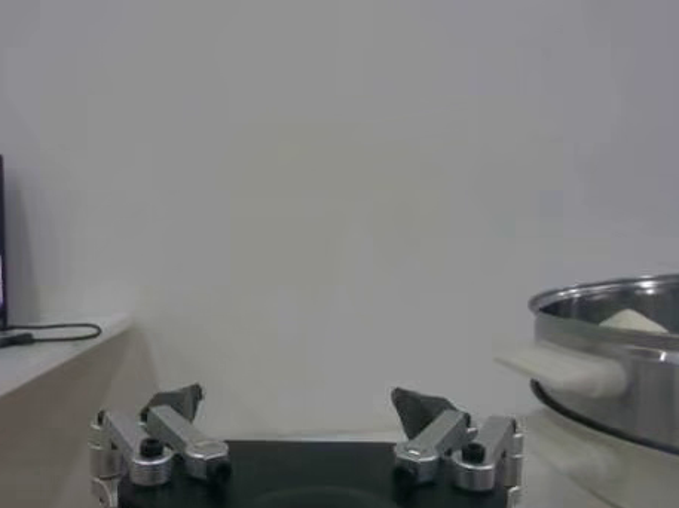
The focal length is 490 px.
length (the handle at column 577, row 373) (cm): 8.8
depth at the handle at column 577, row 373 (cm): 31.5
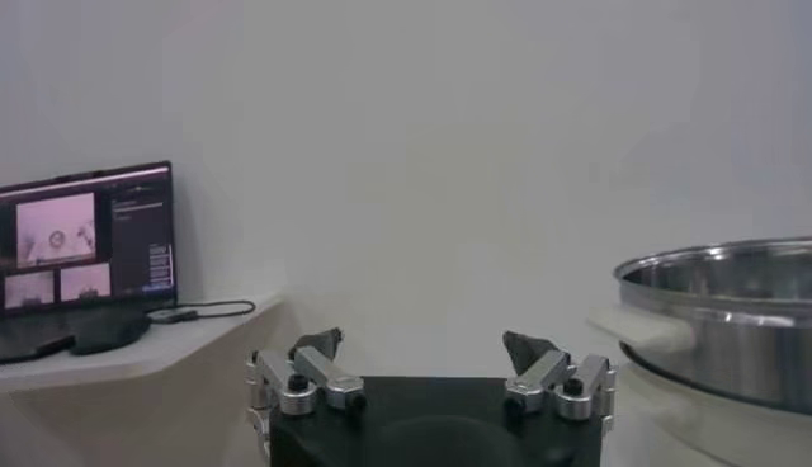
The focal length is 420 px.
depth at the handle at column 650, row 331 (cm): 31.8
